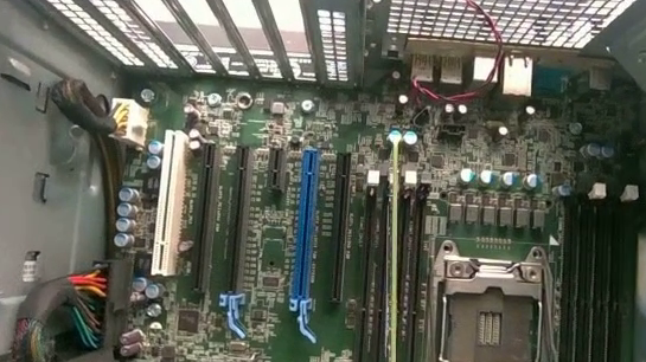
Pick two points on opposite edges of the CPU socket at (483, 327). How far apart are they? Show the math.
Actual size: about 7.6 cm
Opposite edges: (426, 325), (550, 331)
Size in the image = sqrt((550 - 426)^2 + (331 - 325)^2) = 124 px
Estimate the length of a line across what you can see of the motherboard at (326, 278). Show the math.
Actual size: about 26.4 cm
Opposite edges: (136, 281), (573, 275)
Size in the image = sqrt((573 - 136)^2 + (281 - 275)^2) = 437 px
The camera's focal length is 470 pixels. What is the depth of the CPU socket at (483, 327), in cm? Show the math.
Distance = focal length * actual size / size in the image = 470 * 7.6 / 124 = 28.8 cm
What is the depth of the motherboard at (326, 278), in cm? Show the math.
Distance = focal length * actual size / size in the image = 470 * 26.4 / 437 = 28.4 cm
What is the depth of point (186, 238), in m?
0.284
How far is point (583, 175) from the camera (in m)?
0.294
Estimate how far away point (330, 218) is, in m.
0.288
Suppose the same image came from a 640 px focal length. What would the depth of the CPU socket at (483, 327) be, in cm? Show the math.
Distance = focal length * actual size / size in the image = 640 * 7.6 / 124 = 39.2 cm
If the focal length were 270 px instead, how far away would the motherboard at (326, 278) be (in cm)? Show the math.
Distance = focal length * actual size / size in the image = 270 * 26.4 / 437 = 16.3 cm
